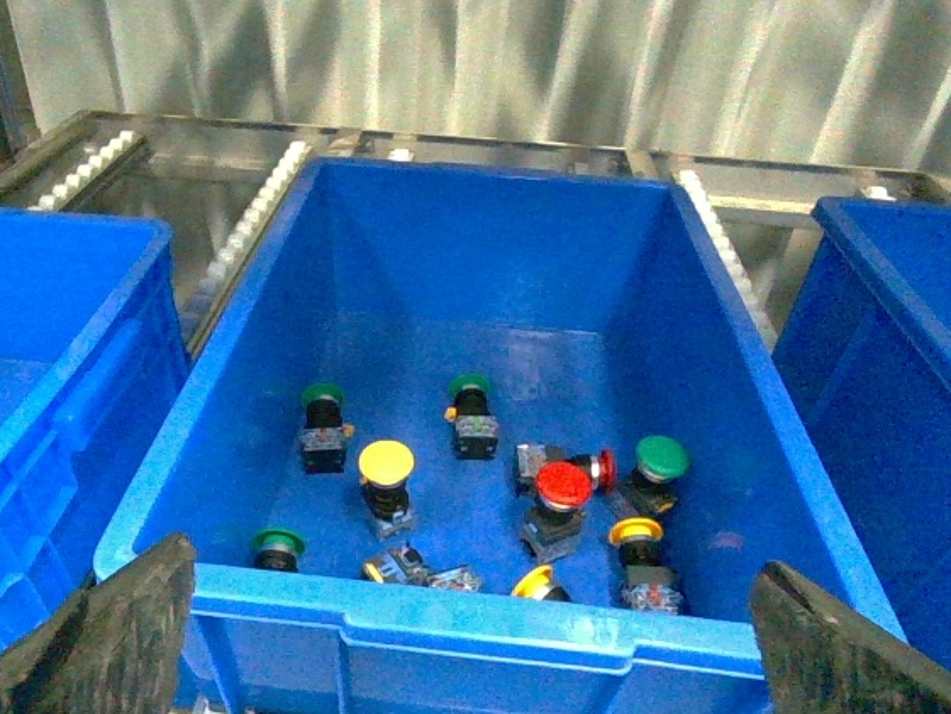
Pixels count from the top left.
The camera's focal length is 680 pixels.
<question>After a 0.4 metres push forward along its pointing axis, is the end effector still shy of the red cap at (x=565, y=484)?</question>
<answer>Nope</answer>
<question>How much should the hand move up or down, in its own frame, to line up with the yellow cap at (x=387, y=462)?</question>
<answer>20.9 centimetres down</answer>
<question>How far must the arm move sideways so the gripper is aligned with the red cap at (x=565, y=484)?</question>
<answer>10.5 centimetres to the right</answer>
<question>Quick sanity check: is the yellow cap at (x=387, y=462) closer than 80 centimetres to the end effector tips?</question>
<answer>Yep</answer>
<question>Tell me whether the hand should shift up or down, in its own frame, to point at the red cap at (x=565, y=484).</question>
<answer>Down</answer>
